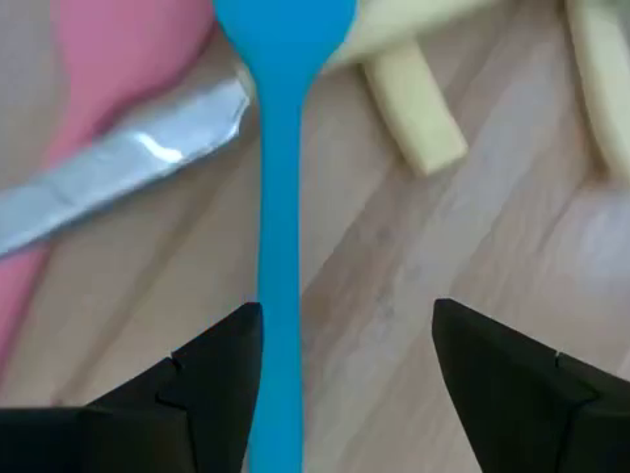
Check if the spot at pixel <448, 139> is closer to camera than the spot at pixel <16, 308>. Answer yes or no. No.
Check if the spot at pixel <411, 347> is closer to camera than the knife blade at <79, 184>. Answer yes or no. No.
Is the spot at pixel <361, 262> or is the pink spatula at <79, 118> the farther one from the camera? The spot at pixel <361, 262>.
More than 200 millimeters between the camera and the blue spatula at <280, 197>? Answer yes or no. No.
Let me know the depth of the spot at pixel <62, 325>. Roughly 117 millimeters.
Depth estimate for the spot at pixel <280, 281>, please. Roughly 112 millimeters.
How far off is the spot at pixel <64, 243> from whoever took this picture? Roughly 116 millimeters.
